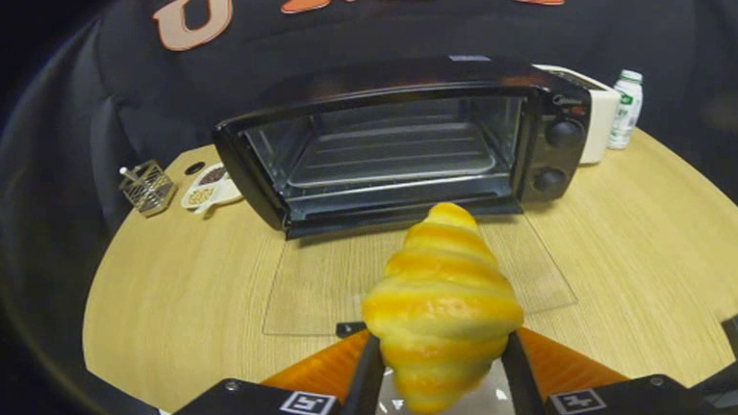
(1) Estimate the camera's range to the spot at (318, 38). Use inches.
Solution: Depth: 28.8 inches.
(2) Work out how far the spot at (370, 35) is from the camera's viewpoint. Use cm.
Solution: Roughly 71.9 centimetres from the viewpoint.
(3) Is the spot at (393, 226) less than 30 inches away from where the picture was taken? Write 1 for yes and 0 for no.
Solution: 1
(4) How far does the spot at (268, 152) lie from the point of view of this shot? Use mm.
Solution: Approximately 315 millimetres.
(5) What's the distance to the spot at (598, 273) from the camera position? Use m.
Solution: Roughly 0.253 metres.
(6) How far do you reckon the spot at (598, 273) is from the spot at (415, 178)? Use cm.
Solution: approx 28.2 centimetres
